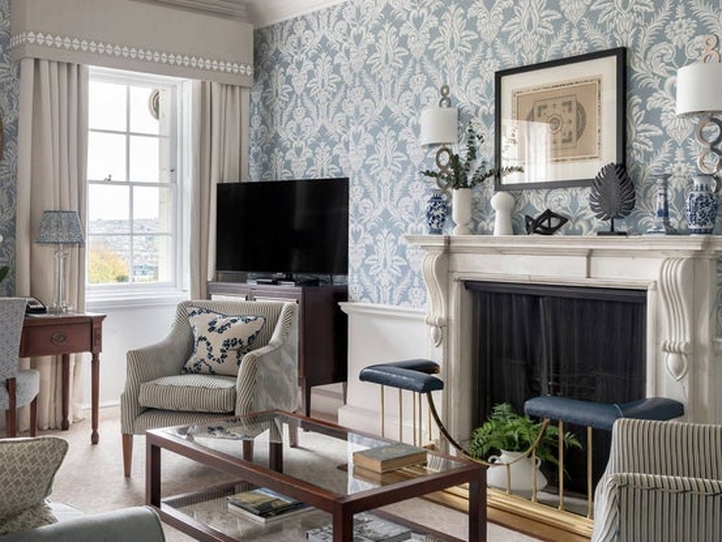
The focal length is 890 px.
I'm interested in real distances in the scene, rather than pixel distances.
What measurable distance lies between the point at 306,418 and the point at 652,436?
1414mm

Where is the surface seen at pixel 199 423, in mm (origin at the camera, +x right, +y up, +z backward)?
(-724, -682, -3933)

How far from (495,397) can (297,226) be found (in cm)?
173

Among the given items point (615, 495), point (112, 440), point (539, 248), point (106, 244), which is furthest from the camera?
point (106, 244)

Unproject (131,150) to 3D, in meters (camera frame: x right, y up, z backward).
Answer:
(-1.51, 0.79, -5.75)

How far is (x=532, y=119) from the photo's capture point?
4.27 metres

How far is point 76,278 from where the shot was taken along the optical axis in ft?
17.0

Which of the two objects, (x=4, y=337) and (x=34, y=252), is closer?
(x=4, y=337)

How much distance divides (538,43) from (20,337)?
2874mm

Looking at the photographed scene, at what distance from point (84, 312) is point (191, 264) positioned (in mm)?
829

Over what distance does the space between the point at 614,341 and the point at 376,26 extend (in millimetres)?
2312

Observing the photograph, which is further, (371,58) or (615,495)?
(371,58)

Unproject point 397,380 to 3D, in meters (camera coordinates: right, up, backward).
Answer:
(0.17, -0.50, -4.07)

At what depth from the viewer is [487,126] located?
4485mm

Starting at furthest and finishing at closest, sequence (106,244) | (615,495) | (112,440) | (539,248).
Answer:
(106,244), (112,440), (539,248), (615,495)

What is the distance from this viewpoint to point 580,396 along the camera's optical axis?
4.05 meters

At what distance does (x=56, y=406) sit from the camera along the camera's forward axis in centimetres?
516

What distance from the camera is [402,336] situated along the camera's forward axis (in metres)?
4.89

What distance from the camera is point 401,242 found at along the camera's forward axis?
194 inches

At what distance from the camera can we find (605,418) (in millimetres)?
3191

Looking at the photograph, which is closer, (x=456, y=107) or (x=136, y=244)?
(x=456, y=107)

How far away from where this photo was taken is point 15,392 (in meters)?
4.24

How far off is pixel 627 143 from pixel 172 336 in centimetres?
234
